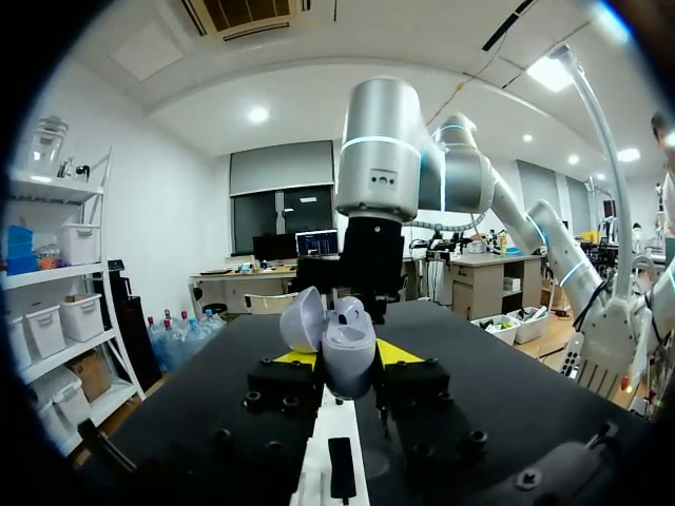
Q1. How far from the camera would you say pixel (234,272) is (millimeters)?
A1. 2301 millimeters

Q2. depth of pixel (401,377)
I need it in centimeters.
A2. 7.3 centimeters

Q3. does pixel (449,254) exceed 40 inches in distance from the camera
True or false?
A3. true

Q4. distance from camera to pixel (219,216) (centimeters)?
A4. 286.3 centimeters

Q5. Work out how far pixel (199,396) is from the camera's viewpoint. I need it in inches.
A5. 9.7 inches

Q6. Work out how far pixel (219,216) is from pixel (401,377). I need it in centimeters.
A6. 344.3 centimeters

